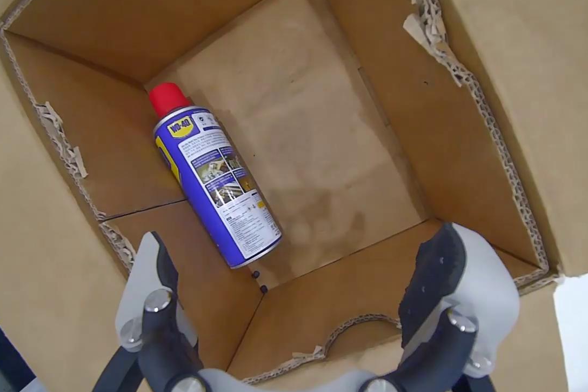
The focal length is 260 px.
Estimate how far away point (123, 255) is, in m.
0.169
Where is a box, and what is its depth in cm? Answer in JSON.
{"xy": [446, 80], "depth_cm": 13.3}
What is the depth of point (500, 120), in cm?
11.6
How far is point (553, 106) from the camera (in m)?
0.105
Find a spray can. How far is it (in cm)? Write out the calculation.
Location: (213, 183)
Opposite edges: (158, 86), (261, 256)
Size in the image = sqrt((261 - 158)^2 + (256 - 86)^2) = 199 px
True size ≈ 19.5 cm
Depth = focal length * true size / size in the image = 260 * 19.5 / 199 = 25.5 cm
